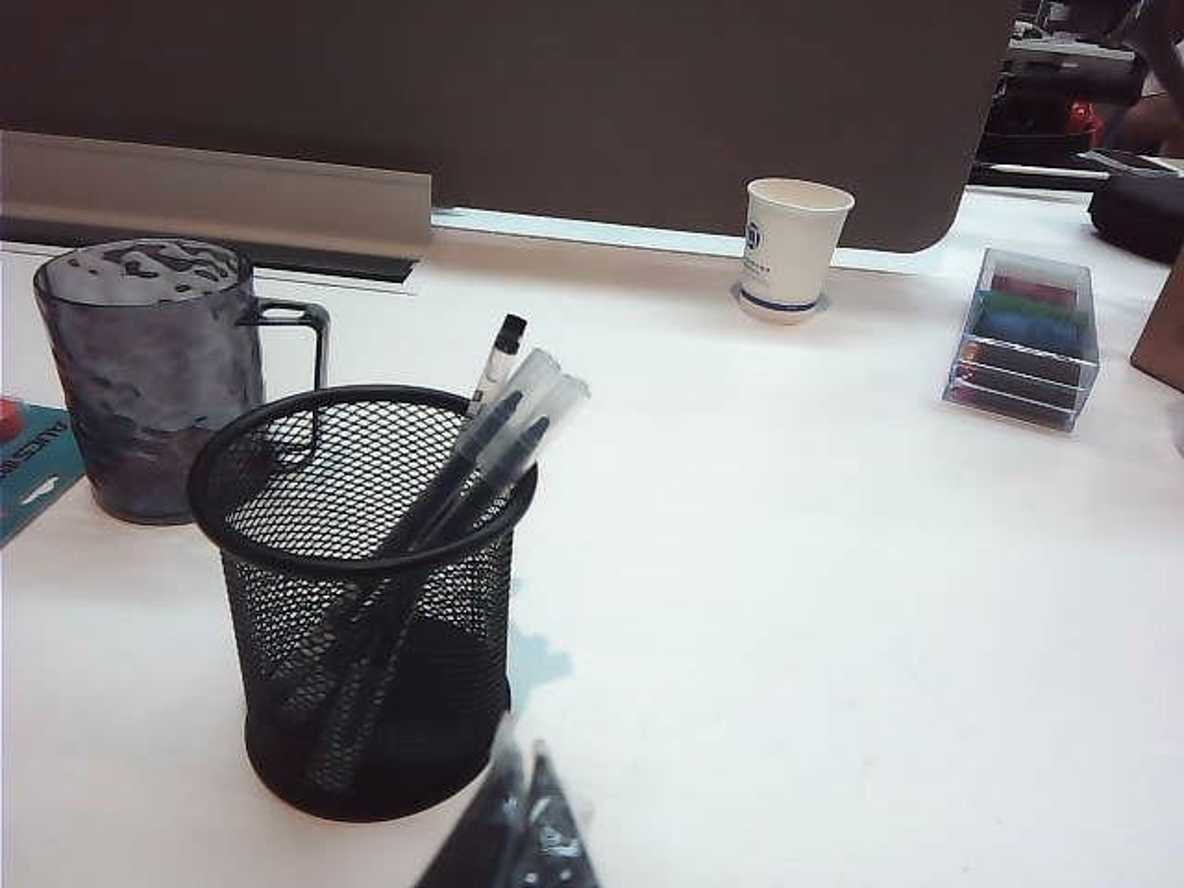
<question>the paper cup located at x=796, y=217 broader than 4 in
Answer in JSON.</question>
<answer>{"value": false}</answer>
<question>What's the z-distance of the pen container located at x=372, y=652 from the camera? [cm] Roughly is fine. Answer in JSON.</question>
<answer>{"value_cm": 22}</answer>
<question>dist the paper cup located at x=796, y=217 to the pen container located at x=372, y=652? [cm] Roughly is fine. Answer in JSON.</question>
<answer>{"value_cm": 44}</answer>
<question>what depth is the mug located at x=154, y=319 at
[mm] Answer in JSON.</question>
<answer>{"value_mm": 305}</answer>
